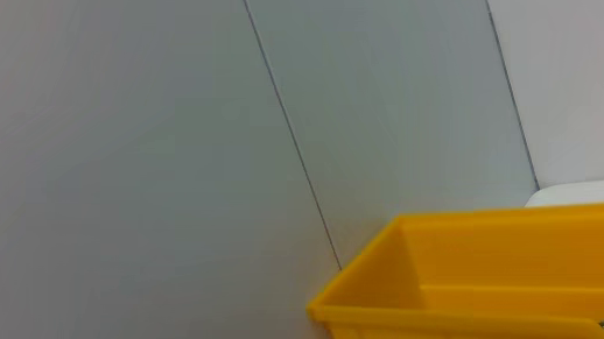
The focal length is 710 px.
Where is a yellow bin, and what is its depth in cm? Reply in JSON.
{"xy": [453, 301], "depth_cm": 55.6}
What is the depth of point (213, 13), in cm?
43.4
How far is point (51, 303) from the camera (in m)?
0.332
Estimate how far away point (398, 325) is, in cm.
43.5
